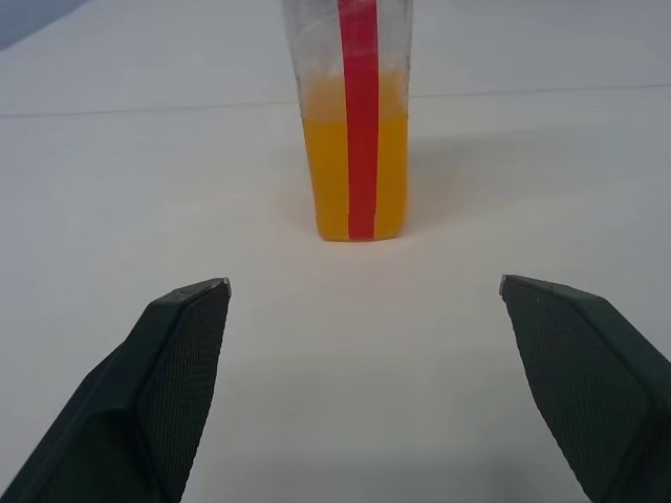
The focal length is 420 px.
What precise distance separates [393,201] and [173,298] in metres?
0.14

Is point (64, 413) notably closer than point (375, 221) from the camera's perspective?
Yes

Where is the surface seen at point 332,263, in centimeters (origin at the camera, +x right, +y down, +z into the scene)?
(-0.1, 0.4, 20.1)

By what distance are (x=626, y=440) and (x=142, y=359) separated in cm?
7.6

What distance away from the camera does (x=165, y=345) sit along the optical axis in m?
0.07

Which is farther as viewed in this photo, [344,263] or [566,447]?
[344,263]

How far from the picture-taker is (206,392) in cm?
8.4

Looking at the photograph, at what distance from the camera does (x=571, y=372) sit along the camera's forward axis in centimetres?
7.4

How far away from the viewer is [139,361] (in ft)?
0.21

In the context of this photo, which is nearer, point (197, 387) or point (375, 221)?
point (197, 387)

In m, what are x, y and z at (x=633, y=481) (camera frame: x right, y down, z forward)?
(0.045, 0.034, 0.062)

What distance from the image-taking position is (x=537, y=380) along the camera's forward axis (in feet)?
0.28

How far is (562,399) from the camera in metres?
0.08

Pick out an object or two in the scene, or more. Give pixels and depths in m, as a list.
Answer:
- drink [356, 174]: 0.188 m

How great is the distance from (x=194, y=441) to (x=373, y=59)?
0.14 m

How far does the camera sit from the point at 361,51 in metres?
0.15

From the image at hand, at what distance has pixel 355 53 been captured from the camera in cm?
15.6
